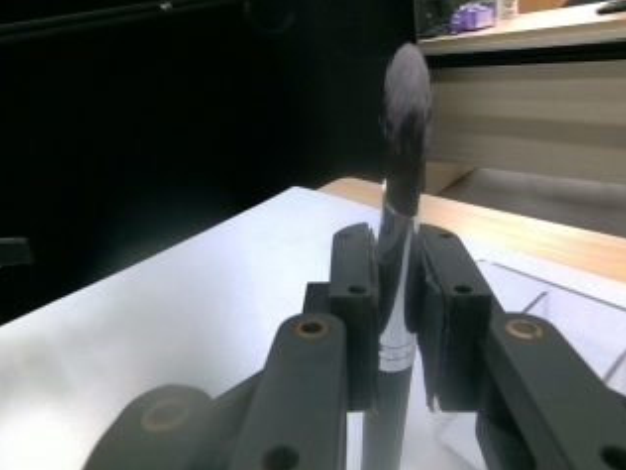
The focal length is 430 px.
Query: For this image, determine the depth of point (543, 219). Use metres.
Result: 1.567 m
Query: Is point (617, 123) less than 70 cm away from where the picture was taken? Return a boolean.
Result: False
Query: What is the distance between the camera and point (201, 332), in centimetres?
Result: 42.2 cm
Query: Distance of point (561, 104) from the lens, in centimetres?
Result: 129.0 cm
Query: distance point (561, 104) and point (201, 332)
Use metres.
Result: 1.346 m
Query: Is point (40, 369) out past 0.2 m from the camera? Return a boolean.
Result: True
